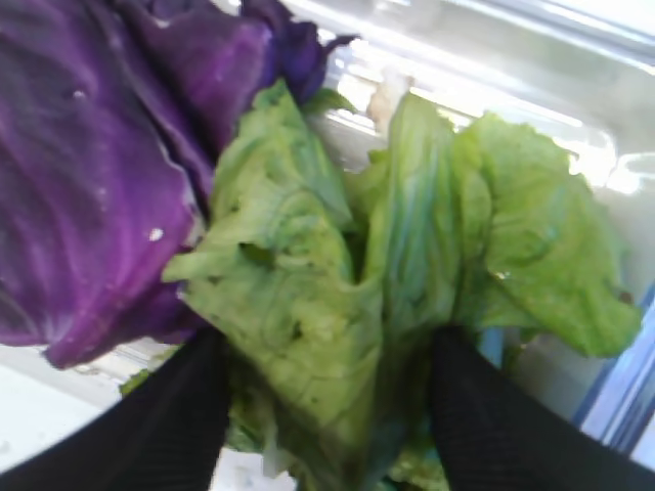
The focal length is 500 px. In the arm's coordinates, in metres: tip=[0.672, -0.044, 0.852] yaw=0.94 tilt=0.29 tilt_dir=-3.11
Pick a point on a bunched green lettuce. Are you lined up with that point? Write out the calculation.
Bunched green lettuce: pixel (338, 297)
Spot straight below the gripper: (329, 368)
Offset right in the image ≈ 0.005 m
Offset up in the image ≈ 0.024 m
Image right, in the arm's axes = (cos(yaw), sin(yaw)) = (cos(0.94), sin(0.94)) = (0.590, 0.808)
Image up, in the arm's axes = (-sin(yaw), cos(yaw)) = (-0.808, 0.590)
Move = offset right × image right + offset up × image up = 0.005 × (0.590, 0.808) + 0.024 × (-0.808, 0.590) = (-0.016, 0.018) m
Goal = tip + move = (0.672, -0.044) + (-0.016, 0.018) = (0.656, -0.026) m
Distance to move = √((-0.016)² + 0.018²) = 0.024 m
Lined up (within 0.02 m)? 0.024 ≥ 0.02, so no
